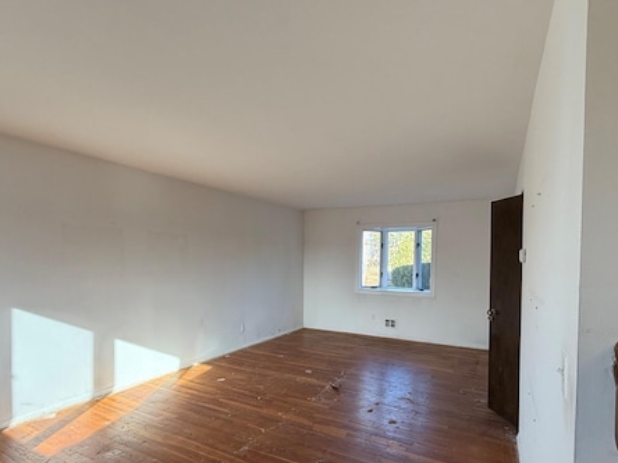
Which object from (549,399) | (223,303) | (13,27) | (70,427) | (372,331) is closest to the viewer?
(549,399)

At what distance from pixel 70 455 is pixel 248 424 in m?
1.30

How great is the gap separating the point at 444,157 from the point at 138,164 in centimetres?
308

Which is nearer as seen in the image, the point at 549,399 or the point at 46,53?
the point at 549,399

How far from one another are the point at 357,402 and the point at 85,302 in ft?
9.29

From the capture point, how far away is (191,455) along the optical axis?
2316 millimetres

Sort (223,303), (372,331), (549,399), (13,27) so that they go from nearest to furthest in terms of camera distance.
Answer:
1. (549,399)
2. (13,27)
3. (223,303)
4. (372,331)

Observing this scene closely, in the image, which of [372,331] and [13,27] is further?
[372,331]

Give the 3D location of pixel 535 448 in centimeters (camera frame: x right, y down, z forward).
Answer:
(107, 103, 154)

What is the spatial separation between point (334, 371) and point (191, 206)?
2.80 metres

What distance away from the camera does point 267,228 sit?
5963 millimetres

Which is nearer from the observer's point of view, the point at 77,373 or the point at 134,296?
the point at 77,373

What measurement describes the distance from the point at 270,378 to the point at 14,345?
2.46 m

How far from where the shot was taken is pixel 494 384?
299 centimetres

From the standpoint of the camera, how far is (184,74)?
1900mm

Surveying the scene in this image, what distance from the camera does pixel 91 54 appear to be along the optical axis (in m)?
1.73

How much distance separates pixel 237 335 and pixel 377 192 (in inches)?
118

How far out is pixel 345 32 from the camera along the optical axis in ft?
5.21

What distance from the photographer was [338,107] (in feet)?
7.58

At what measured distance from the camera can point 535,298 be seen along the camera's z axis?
5.59ft

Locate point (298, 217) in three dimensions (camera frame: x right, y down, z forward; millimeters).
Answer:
(-221, -225, 6871)

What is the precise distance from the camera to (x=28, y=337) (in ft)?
9.20

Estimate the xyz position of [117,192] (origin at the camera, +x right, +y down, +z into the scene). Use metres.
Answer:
(-2.00, -0.38, 3.63)
